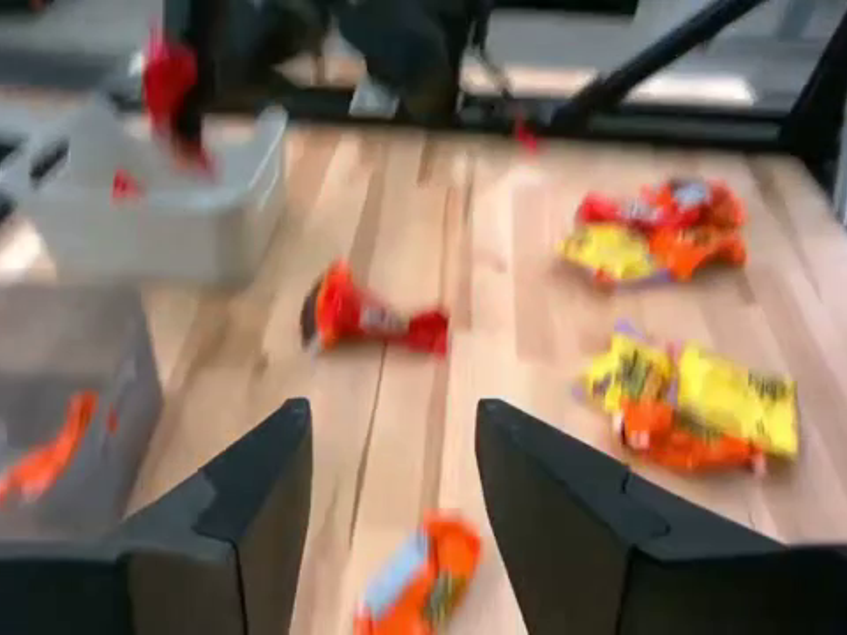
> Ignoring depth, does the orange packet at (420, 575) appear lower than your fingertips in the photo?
Yes.
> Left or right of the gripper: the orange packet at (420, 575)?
With the gripper as reference, the orange packet at (420, 575) sits to the right.
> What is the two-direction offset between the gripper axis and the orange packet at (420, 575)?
To line the gripper up with the orange packet at (420, 575) in its own frame, it should move 1 inch right and 6 inches down.
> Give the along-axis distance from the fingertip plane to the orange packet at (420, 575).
Only counting the approach direction, the orange packet at (420, 575) is forward of the fingertip plane by 5 inches.
